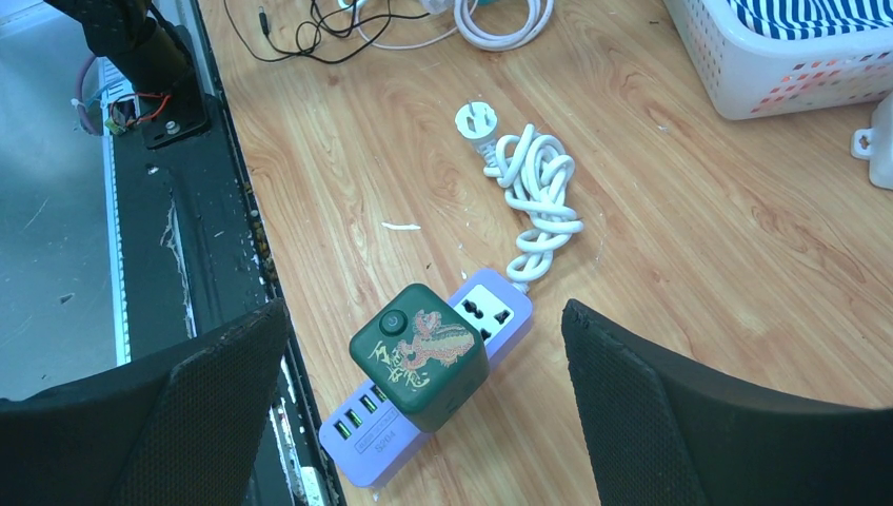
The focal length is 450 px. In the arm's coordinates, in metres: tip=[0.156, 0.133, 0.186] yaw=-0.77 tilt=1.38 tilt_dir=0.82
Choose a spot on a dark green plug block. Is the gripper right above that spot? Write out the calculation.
Dark green plug block: pixel (417, 348)
Where the gripper would land: (451, 377)
Offset right in the image ≈ -0.018 m
Offset up in the image ≈ 0.014 m
Image right, in the arm's axes = (cos(yaw), sin(yaw)) = (cos(-0.77), sin(-0.77)) = (0.718, -0.696)
Image up, in the arm's axes = (-sin(yaw), cos(yaw)) = (0.696, 0.718)
Move = offset right × image right + offset up × image up = -0.018 × (0.718, -0.696) + 0.014 × (0.696, 0.718) = (-0.003, 0.023) m
Target = tip + move = (0.156, 0.133) + (-0.003, 0.023) = (0.153, 0.156) m
Distance to move = √((-0.003)² + 0.023²) = 0.023 m
Lined up (within 0.02 m)? 0.023 ≥ 0.02, so no
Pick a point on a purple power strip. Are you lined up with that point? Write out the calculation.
Purple power strip: pixel (370, 453)
Where the gripper would land: (451, 377)
Offset right in the image ≈ -0.056 m
Offset up in the image ≈ -0.030 m
Image right, in the arm's axes = (cos(yaw), sin(yaw)) = (cos(-0.77), sin(-0.77)) = (0.718, -0.696)
Image up, in the arm's axes = (-sin(yaw), cos(yaw)) = (0.696, 0.718)
Move = offset right × image right + offset up × image up = -0.056 × (0.718, -0.696) + (-0.030) × (0.696, 0.718) = (-0.061, 0.017) m
Target = tip + move = (0.156, 0.133) + (-0.061, 0.017) = (0.095, 0.150) m
Distance to move = √((-0.061)² + 0.017²) = 0.063 m
Lined up (within 0.02 m)? 0.063 ≥ 0.02, so no
